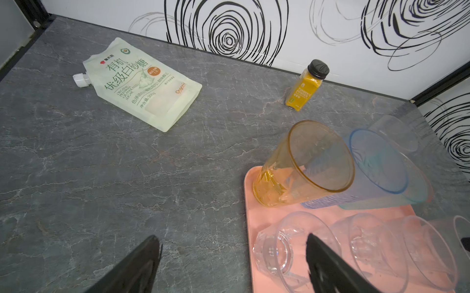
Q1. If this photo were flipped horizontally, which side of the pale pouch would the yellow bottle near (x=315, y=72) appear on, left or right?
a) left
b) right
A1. a

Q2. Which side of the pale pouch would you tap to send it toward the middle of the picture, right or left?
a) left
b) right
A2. a

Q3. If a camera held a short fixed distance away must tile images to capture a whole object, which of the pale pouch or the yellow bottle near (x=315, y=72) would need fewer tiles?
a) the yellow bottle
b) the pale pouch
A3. a

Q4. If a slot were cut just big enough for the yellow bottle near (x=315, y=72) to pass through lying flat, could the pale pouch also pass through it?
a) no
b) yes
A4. a

